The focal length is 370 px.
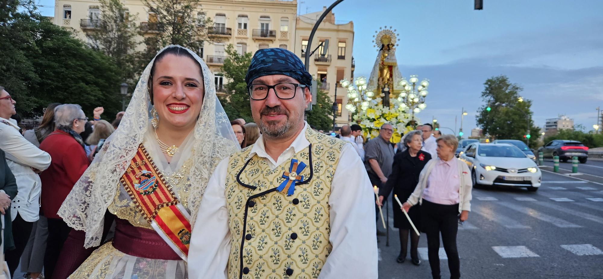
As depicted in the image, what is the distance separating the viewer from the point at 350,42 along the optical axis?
3981 cm

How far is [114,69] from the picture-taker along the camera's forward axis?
25641mm

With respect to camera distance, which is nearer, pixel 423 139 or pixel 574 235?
pixel 574 235

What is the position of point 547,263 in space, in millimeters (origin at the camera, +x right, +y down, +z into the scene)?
(3488, 1752, 5195)

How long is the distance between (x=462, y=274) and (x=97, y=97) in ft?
84.7

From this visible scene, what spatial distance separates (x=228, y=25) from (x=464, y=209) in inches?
1418

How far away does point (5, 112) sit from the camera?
3652 millimetres

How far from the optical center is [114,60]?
88.1 feet

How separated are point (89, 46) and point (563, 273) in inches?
1271

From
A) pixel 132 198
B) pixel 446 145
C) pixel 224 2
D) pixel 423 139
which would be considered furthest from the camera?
pixel 224 2

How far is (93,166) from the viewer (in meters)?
2.31

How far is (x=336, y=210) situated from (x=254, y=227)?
1.27 feet

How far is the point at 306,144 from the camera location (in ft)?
5.96

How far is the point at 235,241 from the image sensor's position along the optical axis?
5.63 ft

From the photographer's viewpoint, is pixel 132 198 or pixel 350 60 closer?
pixel 132 198

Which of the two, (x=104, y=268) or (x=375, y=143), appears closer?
(x=104, y=268)

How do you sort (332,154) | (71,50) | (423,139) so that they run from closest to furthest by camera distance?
1. (332,154)
2. (423,139)
3. (71,50)

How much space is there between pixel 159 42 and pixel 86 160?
23799mm

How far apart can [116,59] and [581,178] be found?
2920cm

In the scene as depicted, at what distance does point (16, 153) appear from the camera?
343 centimetres

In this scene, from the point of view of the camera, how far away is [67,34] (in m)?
23.8

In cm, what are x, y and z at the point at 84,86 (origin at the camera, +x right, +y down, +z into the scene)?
(-1382, -336, 2336)

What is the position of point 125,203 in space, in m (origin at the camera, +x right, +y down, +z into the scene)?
(-1.01, 0.37, 2.10)
